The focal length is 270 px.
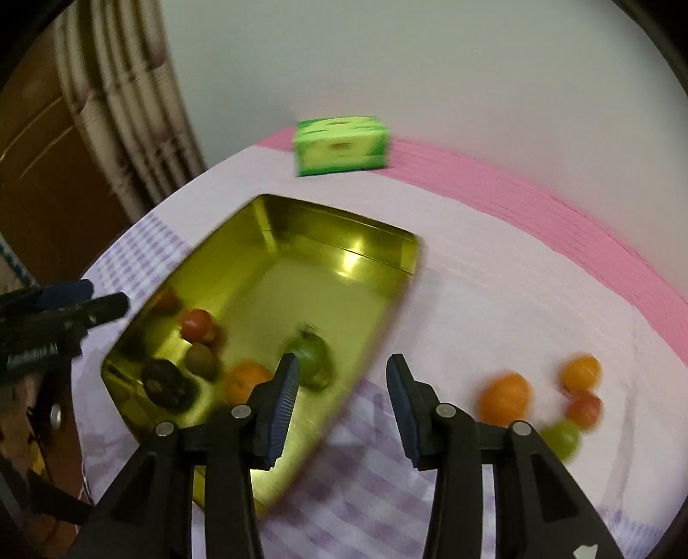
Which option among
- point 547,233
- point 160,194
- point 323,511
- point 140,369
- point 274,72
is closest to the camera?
point 323,511

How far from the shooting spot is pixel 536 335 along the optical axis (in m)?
0.184

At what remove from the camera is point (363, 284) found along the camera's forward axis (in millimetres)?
227

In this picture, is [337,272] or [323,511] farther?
[337,272]

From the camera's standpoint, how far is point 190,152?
89.6cm

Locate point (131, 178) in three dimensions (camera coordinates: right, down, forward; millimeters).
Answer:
(-838, -413, 746)

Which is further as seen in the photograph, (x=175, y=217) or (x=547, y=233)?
(x=175, y=217)

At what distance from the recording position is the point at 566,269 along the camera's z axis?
227 mm

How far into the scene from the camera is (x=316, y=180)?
1.148ft

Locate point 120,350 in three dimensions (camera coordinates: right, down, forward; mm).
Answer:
(-180, 55, 151)

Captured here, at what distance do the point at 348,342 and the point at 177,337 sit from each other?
15.5 cm

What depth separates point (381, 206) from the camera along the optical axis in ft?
0.992

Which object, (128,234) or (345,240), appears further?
(128,234)

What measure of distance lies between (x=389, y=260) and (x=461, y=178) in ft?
0.723

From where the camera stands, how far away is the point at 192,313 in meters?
0.188

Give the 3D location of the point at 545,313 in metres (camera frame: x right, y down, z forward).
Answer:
(0.190, 0.030, 0.196)

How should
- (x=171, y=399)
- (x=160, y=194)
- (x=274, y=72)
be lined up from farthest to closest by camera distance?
(x=160, y=194), (x=274, y=72), (x=171, y=399)

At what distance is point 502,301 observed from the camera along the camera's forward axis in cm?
20.9

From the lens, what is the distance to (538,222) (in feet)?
0.909

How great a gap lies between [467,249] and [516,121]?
0.252 m

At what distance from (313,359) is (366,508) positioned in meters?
0.105

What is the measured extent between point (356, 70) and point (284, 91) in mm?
211
